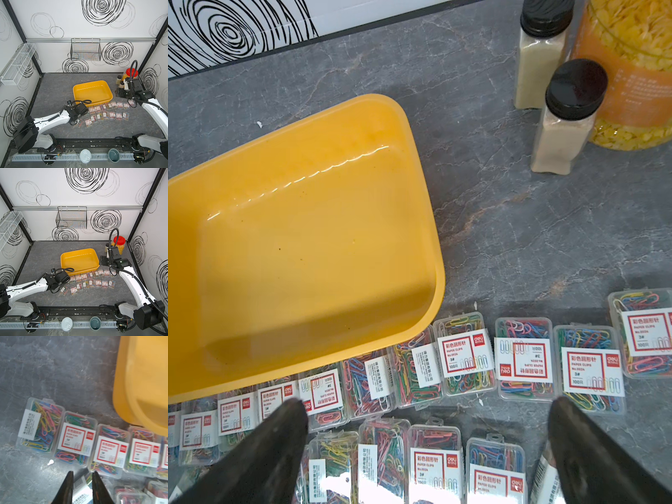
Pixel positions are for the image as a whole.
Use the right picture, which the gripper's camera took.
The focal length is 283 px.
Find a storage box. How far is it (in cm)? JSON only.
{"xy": [290, 244], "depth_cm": 36.9}
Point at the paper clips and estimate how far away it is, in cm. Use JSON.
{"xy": [526, 357], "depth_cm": 26.0}
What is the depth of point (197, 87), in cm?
48.8
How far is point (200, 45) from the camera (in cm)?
49.1
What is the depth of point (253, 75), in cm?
46.1
